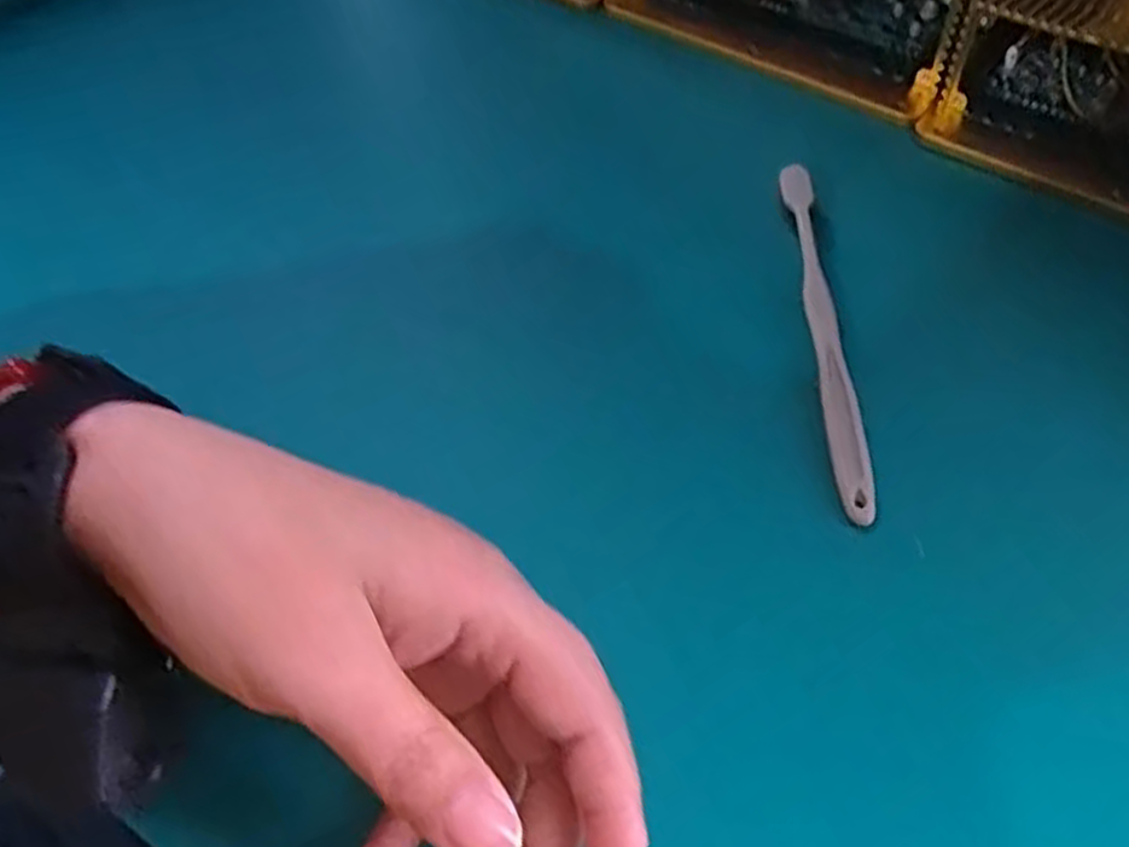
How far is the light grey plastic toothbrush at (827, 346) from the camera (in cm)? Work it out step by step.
Edge pixels: (790, 165), (863, 529)
True span parallel to the image plane: about 14.4 cm
Apparent span = sqrt((863 - 790)^2 + (529 - 165)^2) = 371 px
Focal length: about 930 px
Distance = focal length * true span / apparent span = 930 * 14.4 / 371 = 36.1 cm
